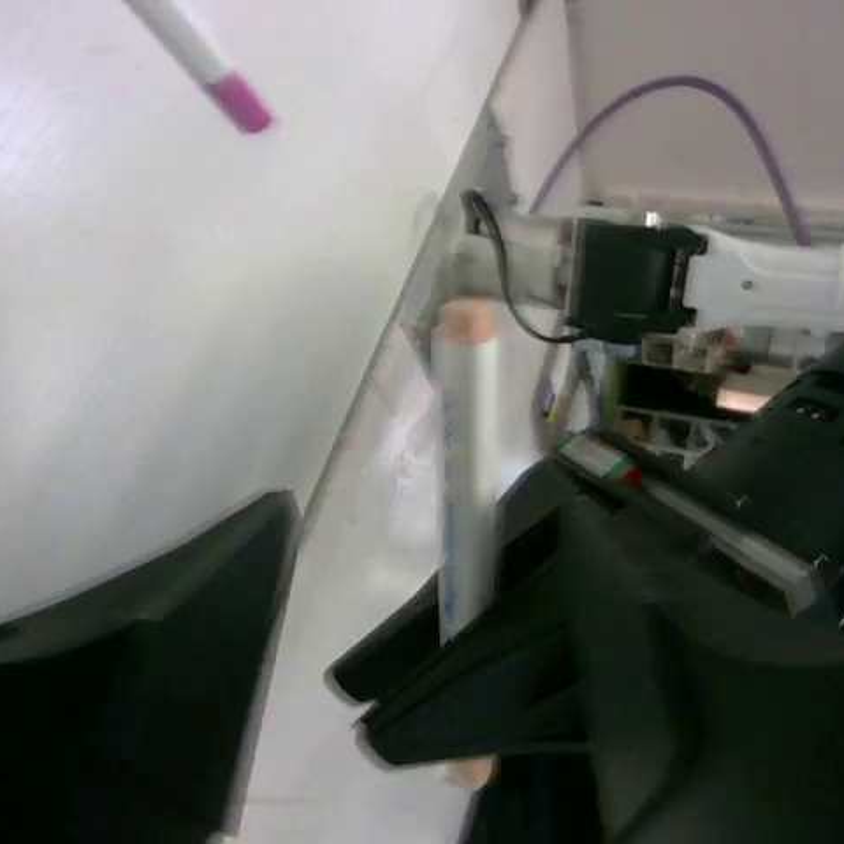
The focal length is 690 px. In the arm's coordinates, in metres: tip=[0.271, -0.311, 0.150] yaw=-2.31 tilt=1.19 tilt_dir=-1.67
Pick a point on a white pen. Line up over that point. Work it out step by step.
White pen: pixel (466, 458)
Going straight down, the gripper lands at: (8, 429)
Offset right in the picture ≈ 0.002 m
Offset up in the picture ≈ 0.013 m (as if seen from straight overhead; perspective puts the point's pixel below the landing spot)
Picture right, in the arm's axes = (cos(yaw), sin(yaw)) = (cos(-2.31), sin(-2.31)) = (-0.674, -0.739)
Picture up, in the arm's axes = (-sin(yaw), cos(yaw)) = (0.739, -0.674)
Move = offset right × picture right + offset up × picture up = 0.002 × (-0.674, -0.739) + 0.013 × (0.739, -0.674) = (0.008, -0.010) m
Target = tip + move = (0.271, -0.311) + (0.008, -0.010) = (0.279, -0.321) m
Length of the move = √(0.008² + (-0.010)²) = 0.013 m
Lined up before the move (within 0.02 m)? 0.013 < 0.02, so yes
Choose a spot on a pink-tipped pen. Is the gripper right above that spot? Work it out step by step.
Pink-tipped pen: pixel (199, 57)
Going straight down, the gripper lands at: (8, 429)
Offset right in the picture ≈ 0.088 m
Offset up in the picture ≈ 0.119 m
Picture right, in the arm's axes = (cos(yaw), sin(yaw)) = (cos(-2.31), sin(-2.31)) = (-0.674, -0.739)
Picture up, in the arm's axes = (-sin(yaw), cos(yaw)) = (0.739, -0.674)
Move = offset right × picture right + offset up × picture up = 0.088 × (-0.674, -0.739) + 0.119 × (0.739, -0.674) = (0.029, -0.145) m
Target = tip + move = (0.271, -0.311) + (0.029, -0.145) = (0.300, -0.456) m
Length of the move = √(0.029² + (-0.145)²) = 0.148 m
Lined up (within 0.02 m)? 0.148 ≥ 0.02, so no
